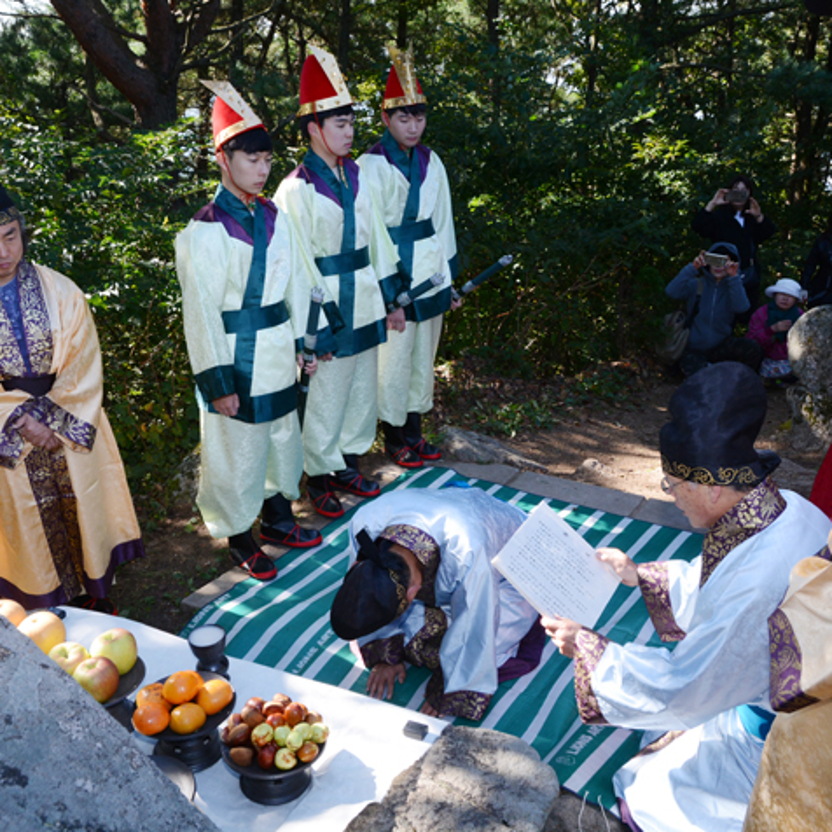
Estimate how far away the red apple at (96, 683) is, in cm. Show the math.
Opposite edges: (79, 662), (113, 694)
True size ≈ 11.5 cm
Size in the image = sqrt((113 - 79)^2 + (694 - 662)^2) = 47 px
Focal length ≈ 800 px
Distance = focal length * true size / size in the image = 800 * 11.5 / 47 = 195.7 cm
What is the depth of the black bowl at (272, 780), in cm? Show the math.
Opposite edges: (221, 759), (312, 779)
True size ≈ 21.4 cm
Size in the image = sqrt((312 - 221)^2 + (779 - 759)^2) = 93 px
Distance = focal length * true size / size in the image = 800 * 21.4 / 93 = 184.1 cm
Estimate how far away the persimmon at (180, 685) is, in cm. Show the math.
Opposite edges: (163, 684), (203, 683)
True size ≈ 9.9 cm
Size in the image = sqrt((203 - 163)^2 + (684 - 683)^2) = 40 px
Distance = focal length * true size / size in the image = 800 * 9.9 / 40 = 198.0 cm
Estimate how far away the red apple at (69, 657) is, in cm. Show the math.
Opposite edges: (51, 648), (74, 671)
True size ≈ 8.3 cm
Size in the image = sqrt((74 - 51)^2 + (671 - 648)^2) = 33 px
Distance = focal length * true size / size in the image = 800 * 8.3 / 33 = 201.2 cm
